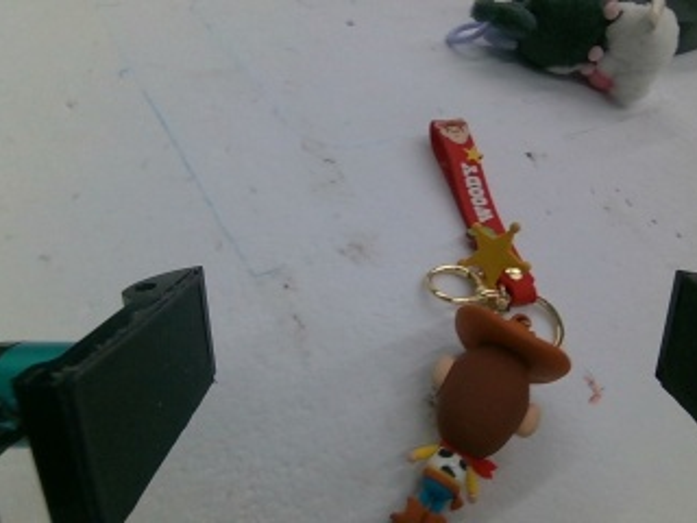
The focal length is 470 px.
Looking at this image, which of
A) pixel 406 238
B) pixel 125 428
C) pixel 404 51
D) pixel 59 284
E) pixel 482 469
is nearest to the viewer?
pixel 125 428

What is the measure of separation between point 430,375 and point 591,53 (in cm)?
25.3

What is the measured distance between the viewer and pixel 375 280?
0.191 metres

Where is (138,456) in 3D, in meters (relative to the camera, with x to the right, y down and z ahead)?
(-0.030, 0.028, 0.070)

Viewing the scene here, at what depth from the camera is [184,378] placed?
8.4cm

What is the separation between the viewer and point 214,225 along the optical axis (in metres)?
0.197

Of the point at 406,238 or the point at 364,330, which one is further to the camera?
the point at 406,238

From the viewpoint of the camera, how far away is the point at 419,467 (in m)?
0.149

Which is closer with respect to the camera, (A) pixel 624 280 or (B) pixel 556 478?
(B) pixel 556 478

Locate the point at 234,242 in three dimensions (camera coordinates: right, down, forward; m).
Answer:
(-0.045, -0.007, 0.193)

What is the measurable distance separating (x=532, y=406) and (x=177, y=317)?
0.119m

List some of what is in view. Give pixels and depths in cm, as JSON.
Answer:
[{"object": "red strap", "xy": [469, 186], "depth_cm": 22.0}]

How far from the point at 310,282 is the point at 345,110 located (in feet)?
0.381

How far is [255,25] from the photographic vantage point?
0.298 metres

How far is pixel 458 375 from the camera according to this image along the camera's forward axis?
0.486 ft

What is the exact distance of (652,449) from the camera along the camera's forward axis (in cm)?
16.1

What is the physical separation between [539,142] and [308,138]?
0.134 metres

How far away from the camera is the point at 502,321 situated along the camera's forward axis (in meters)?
0.151
